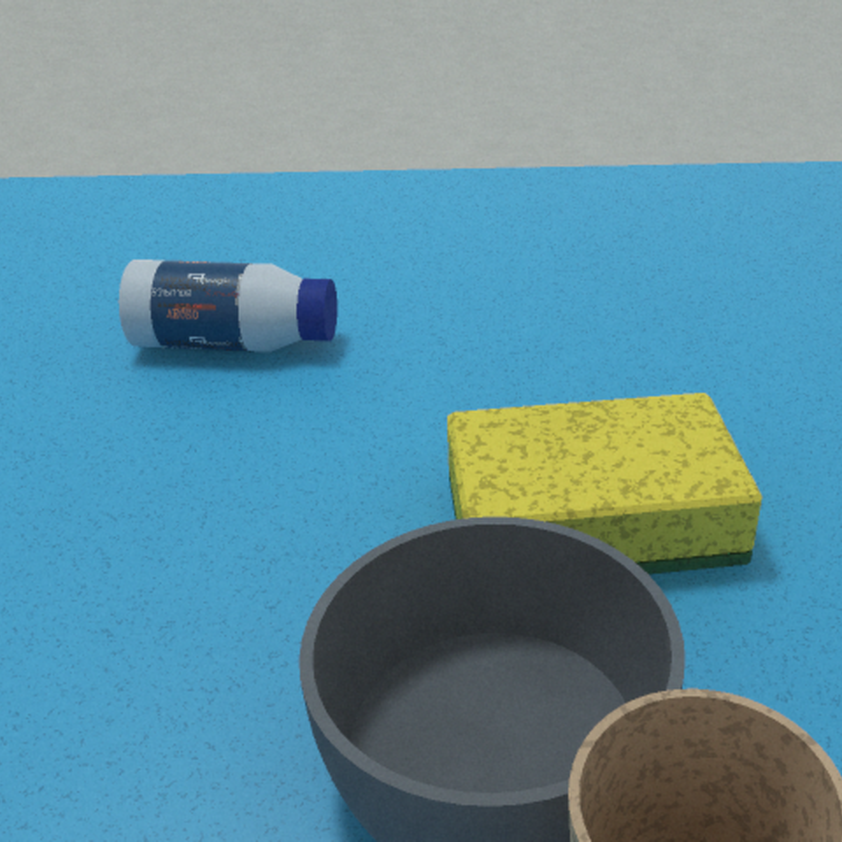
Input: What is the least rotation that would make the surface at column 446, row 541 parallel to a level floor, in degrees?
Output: Around 88 degrees.
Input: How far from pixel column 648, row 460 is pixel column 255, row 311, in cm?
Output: Around 20.8 cm.
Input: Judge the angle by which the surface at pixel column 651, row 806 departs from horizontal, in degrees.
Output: Around 86 degrees.
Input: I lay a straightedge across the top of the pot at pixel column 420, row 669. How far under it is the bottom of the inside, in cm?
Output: Around 4.3 cm.
